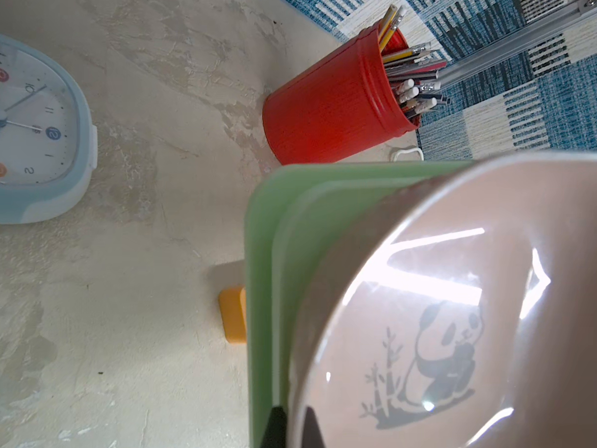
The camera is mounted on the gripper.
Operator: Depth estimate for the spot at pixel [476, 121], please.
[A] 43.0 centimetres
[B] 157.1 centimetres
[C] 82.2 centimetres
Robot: [C] 82.2 centimetres
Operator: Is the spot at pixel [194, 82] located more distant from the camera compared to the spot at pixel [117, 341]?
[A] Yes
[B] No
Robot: [A] Yes
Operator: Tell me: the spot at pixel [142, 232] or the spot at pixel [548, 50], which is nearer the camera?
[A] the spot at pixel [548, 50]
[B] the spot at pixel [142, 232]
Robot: [B] the spot at pixel [142, 232]
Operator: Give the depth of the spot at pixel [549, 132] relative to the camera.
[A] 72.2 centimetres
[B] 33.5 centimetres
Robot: [A] 72.2 centimetres
